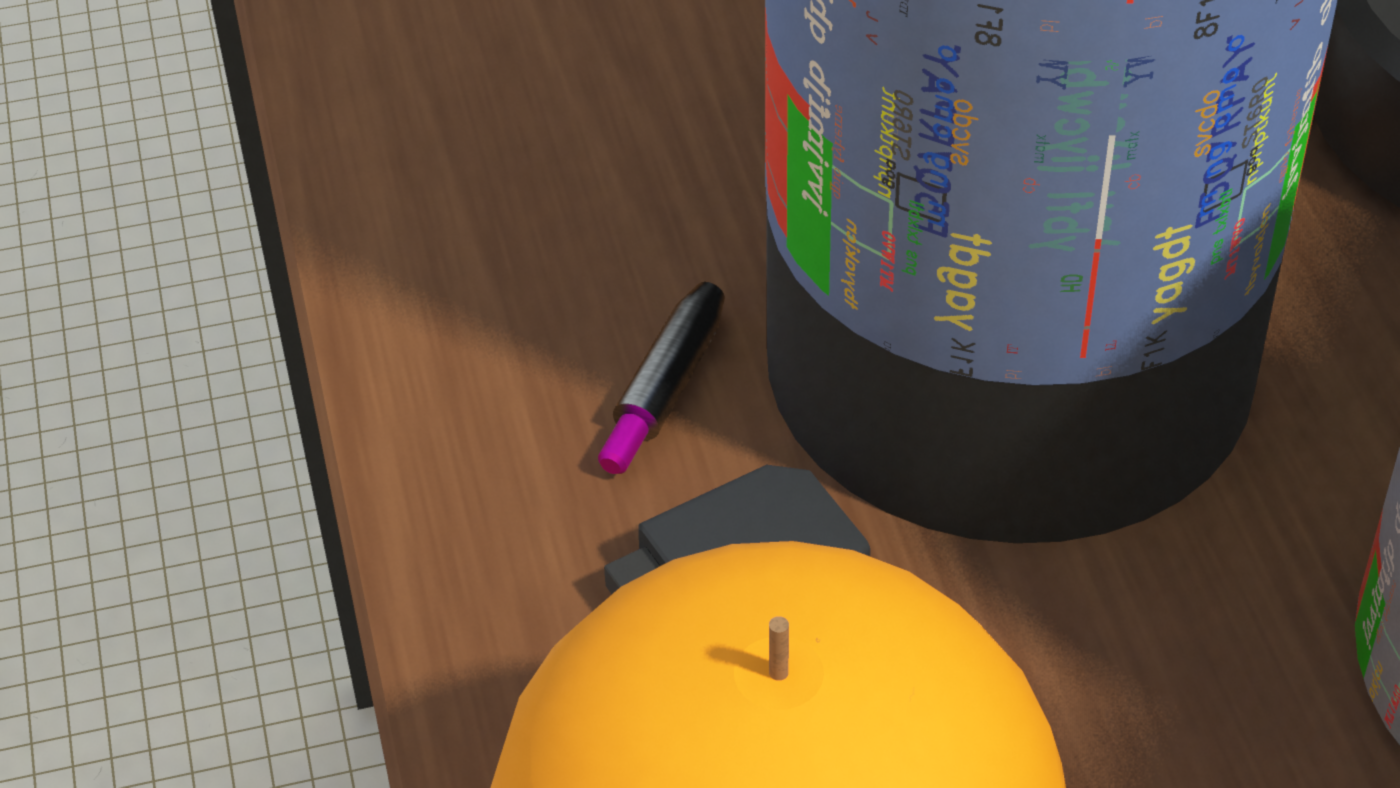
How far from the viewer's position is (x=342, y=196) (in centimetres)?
49.3

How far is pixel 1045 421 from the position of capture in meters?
0.409

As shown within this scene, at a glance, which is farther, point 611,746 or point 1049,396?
point 1049,396

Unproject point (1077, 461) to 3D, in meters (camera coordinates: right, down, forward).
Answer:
(0.062, 0.011, 0.417)

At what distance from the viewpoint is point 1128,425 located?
0.413 metres

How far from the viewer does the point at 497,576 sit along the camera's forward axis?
430 mm

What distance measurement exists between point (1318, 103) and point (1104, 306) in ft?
0.413

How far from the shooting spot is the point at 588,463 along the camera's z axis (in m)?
0.446

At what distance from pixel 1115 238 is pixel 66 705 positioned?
3.955 ft

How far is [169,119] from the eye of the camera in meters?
1.830

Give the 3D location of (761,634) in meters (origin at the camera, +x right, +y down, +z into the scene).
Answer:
(0.008, 0.031, 0.329)

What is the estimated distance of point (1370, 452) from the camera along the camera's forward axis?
44.4 centimetres

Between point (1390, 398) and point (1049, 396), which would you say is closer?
point (1049, 396)

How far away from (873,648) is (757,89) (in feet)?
0.676

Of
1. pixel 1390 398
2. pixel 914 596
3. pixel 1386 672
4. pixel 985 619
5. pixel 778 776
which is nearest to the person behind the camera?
pixel 778 776

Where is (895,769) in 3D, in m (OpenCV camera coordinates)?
(0.024, 0.047, 0.318)

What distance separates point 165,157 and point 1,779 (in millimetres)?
523

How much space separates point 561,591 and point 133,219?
4.568 ft

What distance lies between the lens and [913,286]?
394mm

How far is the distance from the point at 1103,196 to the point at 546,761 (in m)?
0.118

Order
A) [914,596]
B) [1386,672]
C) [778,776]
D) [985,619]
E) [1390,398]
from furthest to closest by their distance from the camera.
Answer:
[1390,398] > [985,619] > [1386,672] > [914,596] > [778,776]

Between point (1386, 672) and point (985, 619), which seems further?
point (985, 619)

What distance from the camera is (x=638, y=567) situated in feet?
1.375
